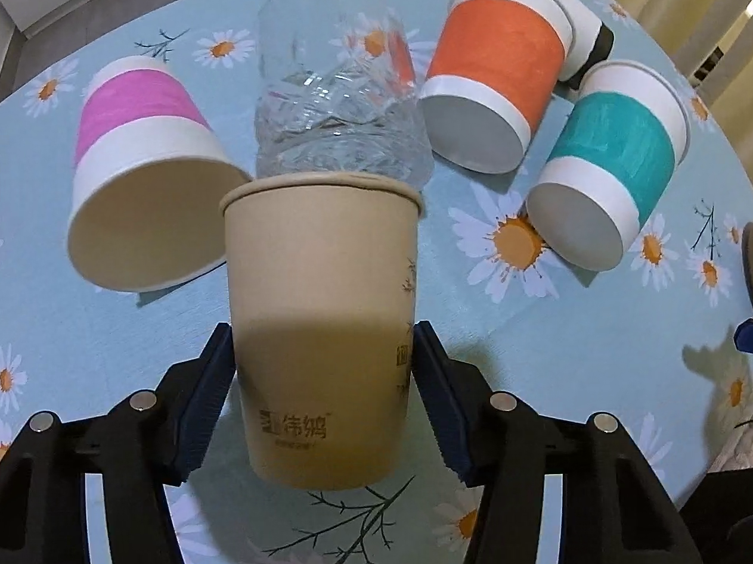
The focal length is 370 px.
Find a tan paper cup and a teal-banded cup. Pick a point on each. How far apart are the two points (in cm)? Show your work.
Tan paper cup: at (322, 249), depth ≈ 9.3 cm
Teal-banded cup: at (617, 152), depth ≈ 11.3 cm
Offset across the image ≈ 12.6 cm
Depth offset = 11.3 - 9.3 = 2.0 cm
Straight-line distance = √(offset across the image² + depth offset²) = √(12.6² + 2.0²) = 12.8 cm
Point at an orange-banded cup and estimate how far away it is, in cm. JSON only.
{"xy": [504, 42], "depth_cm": 13.0}
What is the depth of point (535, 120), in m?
0.13
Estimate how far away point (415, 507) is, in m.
0.12
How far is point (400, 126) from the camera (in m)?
0.11
